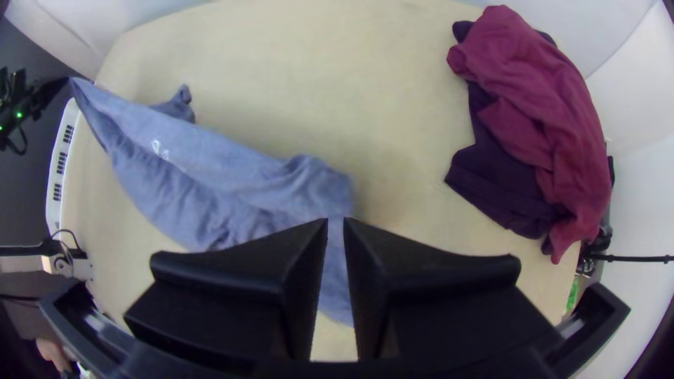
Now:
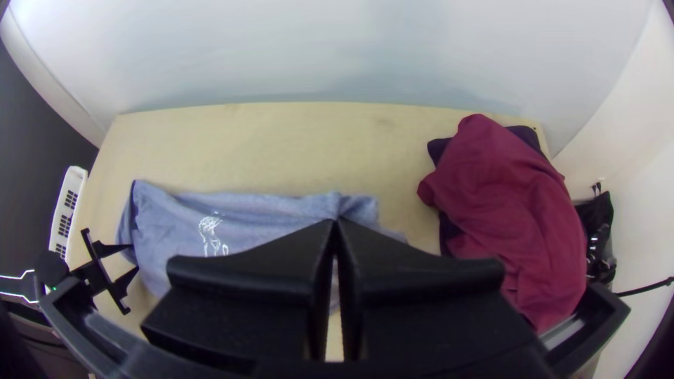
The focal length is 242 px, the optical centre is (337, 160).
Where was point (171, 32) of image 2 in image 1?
out of view
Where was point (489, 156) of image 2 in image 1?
[516, 33]
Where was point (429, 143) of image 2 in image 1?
[454, 24]
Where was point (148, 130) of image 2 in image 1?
[155, 34]
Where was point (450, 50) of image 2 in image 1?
out of view
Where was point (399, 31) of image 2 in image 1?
out of view
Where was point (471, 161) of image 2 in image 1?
[499, 35]
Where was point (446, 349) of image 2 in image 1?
on the gripper
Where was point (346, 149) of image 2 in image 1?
[370, 24]
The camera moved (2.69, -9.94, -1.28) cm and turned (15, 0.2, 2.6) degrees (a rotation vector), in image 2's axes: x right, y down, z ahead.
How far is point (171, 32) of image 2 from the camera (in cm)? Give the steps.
In image 1: out of view, so can't triangulate
Depth ≈ 34.0 cm
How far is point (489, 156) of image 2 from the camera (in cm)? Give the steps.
In image 1: (516, 33)
Lens distortion: too large to triangulate
Depth ≈ 24.5 cm
